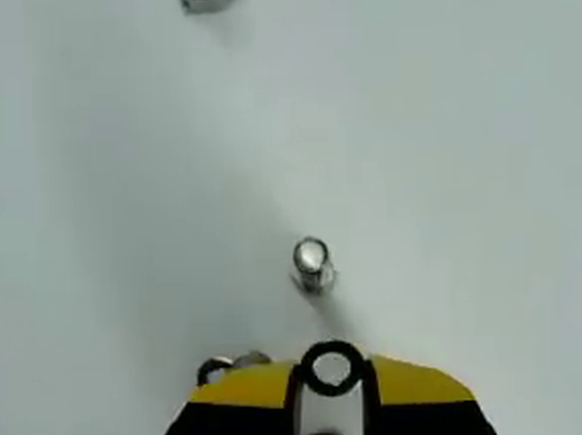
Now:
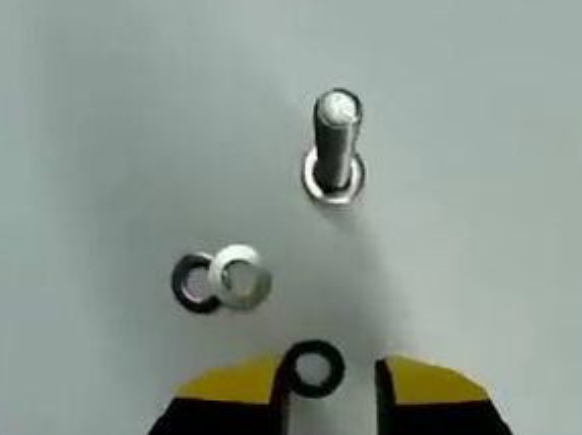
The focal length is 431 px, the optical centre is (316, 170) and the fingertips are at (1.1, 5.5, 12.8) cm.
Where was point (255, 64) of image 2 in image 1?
[255, 186]
